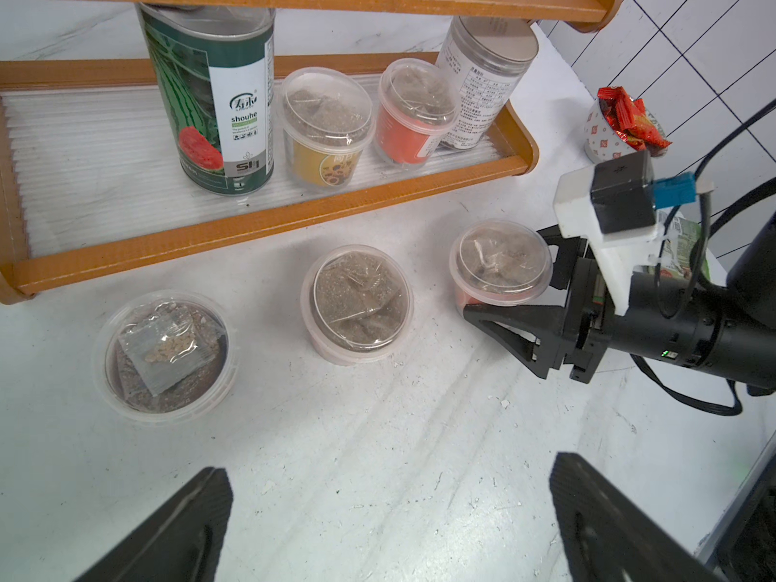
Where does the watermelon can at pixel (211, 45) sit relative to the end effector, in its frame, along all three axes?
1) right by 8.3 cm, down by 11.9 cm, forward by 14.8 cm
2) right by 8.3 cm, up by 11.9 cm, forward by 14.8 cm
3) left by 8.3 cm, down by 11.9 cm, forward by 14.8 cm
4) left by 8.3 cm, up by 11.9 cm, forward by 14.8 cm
4
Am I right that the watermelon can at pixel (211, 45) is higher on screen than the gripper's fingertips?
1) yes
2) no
1
